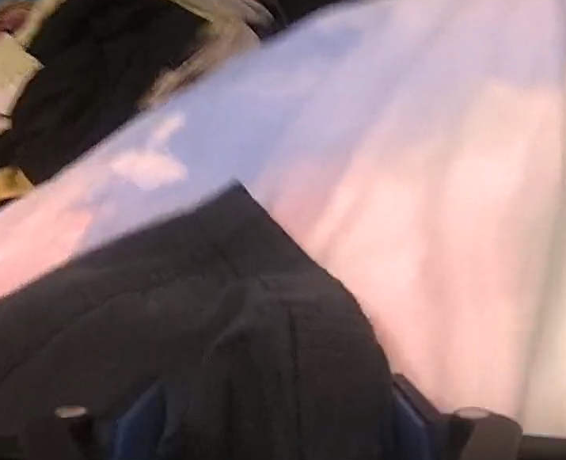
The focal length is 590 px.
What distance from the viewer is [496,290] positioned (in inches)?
7.47

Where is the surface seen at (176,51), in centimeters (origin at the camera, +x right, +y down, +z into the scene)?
(-16.8, -28.3, 89.7)

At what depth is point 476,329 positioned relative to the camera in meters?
0.18

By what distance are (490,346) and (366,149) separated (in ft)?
0.41

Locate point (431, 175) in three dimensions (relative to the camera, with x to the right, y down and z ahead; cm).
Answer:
(6.2, -2.3, 24.0)

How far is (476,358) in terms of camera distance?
17.6 centimetres

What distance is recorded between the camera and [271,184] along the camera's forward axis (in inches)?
11.20

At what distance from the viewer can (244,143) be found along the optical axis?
32.0 centimetres

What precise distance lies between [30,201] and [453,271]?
0.957 ft

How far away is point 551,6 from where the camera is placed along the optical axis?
31.6 cm

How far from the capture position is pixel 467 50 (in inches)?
12.07

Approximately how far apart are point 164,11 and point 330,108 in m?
0.70

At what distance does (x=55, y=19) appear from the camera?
2.857ft

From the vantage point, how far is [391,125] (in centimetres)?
27.8

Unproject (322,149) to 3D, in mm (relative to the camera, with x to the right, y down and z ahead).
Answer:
(19, -40, 287)

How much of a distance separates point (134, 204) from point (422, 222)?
16.1 cm

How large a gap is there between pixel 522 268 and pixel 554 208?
1.22 inches
